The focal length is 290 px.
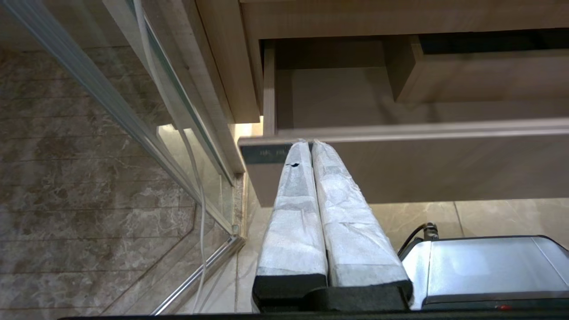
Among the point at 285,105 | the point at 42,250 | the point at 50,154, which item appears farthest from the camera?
the point at 50,154

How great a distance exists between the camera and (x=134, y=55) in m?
0.260

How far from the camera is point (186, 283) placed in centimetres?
62.5

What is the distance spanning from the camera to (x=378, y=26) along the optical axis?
422 mm

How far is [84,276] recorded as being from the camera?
0.635m

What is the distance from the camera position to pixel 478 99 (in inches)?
22.14

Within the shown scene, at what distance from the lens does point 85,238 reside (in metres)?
0.674

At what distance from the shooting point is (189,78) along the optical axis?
1.346 ft

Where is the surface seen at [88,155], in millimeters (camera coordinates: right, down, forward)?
(-523, -22, 788)

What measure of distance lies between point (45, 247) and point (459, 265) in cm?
86.3

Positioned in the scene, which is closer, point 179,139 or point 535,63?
point 179,139

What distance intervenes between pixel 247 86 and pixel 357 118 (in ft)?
0.712

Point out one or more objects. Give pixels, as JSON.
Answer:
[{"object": "drawer", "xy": [445, 165]}]

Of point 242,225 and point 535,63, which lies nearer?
point 535,63

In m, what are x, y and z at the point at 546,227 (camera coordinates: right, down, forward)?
(0.680, 0.164, 0.718)

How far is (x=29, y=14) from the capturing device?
0.160 m

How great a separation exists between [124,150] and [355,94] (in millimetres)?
628

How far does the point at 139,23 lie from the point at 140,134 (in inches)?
3.67
